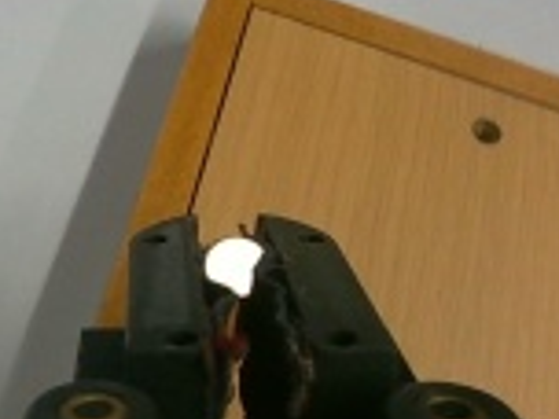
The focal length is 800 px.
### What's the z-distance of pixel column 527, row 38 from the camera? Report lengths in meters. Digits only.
0.231

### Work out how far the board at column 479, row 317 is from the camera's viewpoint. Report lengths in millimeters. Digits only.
151

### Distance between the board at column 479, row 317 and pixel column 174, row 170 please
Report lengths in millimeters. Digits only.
62

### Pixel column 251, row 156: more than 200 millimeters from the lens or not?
No.

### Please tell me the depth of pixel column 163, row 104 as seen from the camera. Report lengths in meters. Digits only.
0.168

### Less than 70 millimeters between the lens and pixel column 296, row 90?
No.

